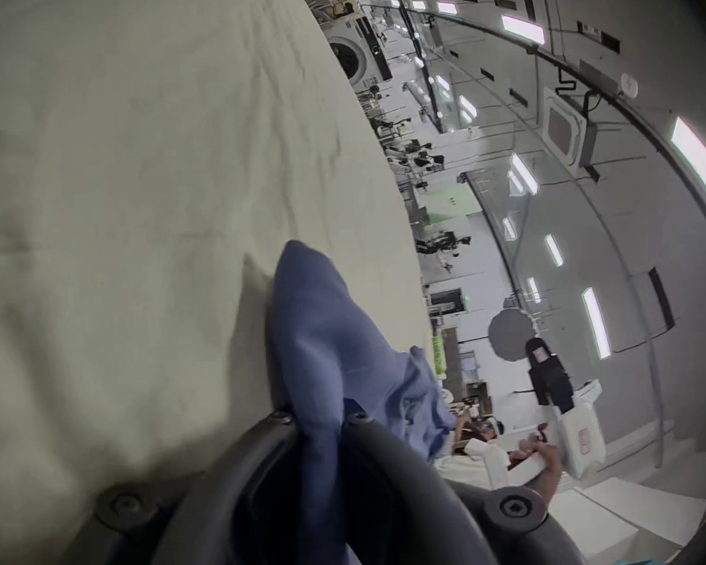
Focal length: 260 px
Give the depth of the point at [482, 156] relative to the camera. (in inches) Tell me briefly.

Relative to the camera, the point at [482, 156] sits at a depth of 259.5 in.

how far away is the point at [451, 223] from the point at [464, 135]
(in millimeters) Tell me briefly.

The distance of the point at [464, 135] from the point at [451, 223] is about 3173 mm.

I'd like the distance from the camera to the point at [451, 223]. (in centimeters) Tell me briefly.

Along the camera's viewing axis, the point at [451, 223] is 550.7 cm out.

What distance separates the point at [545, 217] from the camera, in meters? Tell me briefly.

From where the picture was taken, the point at [545, 217] is about 6.609 m away.

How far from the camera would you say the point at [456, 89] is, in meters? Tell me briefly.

The point at [456, 89] lies at roughly 6.615 m from the camera.

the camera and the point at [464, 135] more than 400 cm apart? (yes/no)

Yes

